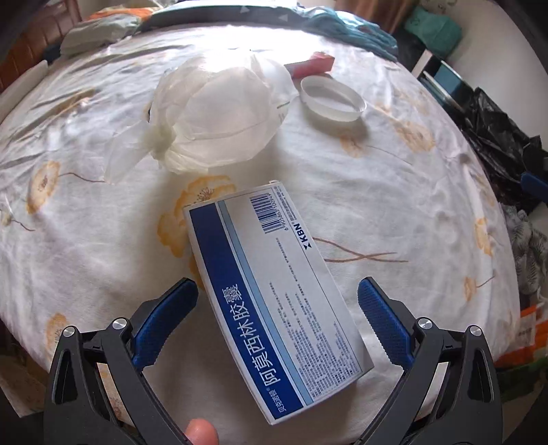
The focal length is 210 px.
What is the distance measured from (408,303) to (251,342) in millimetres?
126

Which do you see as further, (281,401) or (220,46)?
(220,46)

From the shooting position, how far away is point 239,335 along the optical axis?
9.1 centimetres

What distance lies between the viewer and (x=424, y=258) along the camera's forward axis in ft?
0.50

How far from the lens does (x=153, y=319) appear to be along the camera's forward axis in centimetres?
7.4

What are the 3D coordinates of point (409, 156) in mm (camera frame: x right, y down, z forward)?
(175, -85, 218)

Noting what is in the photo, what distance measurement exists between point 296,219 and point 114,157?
118 mm

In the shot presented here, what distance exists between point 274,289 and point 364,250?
0.08 metres

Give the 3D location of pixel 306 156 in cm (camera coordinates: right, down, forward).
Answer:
(3.1, -6.0, 18.3)

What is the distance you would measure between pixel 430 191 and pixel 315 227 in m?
0.17

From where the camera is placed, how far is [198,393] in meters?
0.09

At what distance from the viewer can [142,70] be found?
0.25m

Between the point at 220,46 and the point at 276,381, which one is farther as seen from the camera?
the point at 220,46

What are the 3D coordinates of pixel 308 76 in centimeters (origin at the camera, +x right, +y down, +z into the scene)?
(4.9, -19.8, 23.2)

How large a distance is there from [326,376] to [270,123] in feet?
0.58

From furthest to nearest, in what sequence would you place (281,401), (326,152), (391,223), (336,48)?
(336,48)
(326,152)
(391,223)
(281,401)

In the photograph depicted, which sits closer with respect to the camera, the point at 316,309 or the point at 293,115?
the point at 316,309

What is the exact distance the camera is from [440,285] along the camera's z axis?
0.14 m

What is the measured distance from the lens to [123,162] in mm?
100

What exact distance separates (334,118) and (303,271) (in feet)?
0.63

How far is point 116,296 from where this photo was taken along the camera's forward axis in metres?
0.11

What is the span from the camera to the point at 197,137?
109 millimetres

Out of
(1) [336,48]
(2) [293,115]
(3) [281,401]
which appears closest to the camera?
(3) [281,401]
